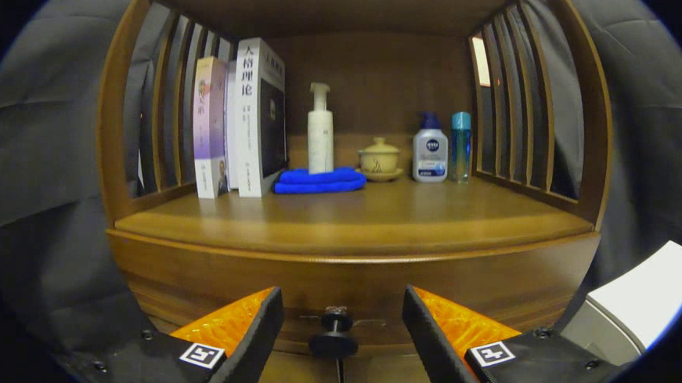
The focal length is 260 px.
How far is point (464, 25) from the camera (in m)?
0.37
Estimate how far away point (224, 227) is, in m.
0.22
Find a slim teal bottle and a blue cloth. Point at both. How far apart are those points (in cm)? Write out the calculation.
Slim teal bottle: pixel (461, 118), depth: about 40.0 cm
Blue cloth: pixel (343, 175), depth: about 37.3 cm
Difference in the image plane: about 23.6 cm
Depth difference = 40.0 - 37.3 = 2.7 cm
Straight-line distance = sqrt(difference in the image plane^2 + depth difference^2) = sqrt(23.6^2 + 2.7^2) = 23.8 cm
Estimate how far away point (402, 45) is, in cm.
46.1
